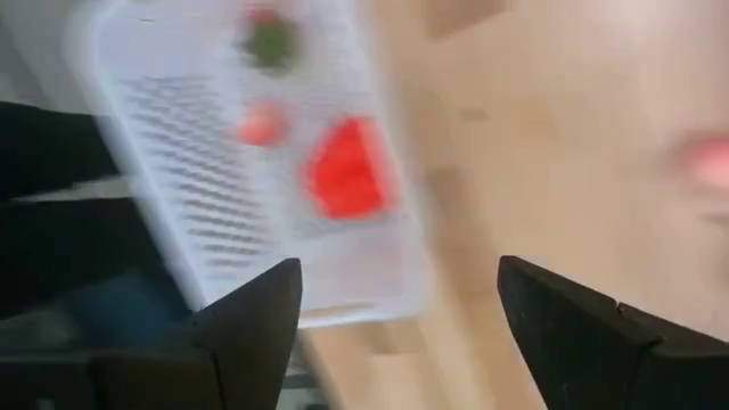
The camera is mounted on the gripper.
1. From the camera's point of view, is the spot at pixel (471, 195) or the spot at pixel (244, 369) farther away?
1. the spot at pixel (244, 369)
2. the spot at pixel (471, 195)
2. the spot at pixel (471, 195)
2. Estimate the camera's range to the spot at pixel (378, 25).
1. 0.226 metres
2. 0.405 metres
1. 0.226 metres
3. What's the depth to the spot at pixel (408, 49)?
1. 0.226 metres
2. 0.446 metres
1. 0.226 metres
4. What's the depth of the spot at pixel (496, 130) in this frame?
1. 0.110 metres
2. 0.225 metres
2. 0.225 metres
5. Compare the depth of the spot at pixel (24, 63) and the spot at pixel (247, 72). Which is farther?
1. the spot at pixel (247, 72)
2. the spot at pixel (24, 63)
2. the spot at pixel (24, 63)
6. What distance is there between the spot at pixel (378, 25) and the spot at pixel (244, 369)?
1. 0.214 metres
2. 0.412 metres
1. 0.214 metres
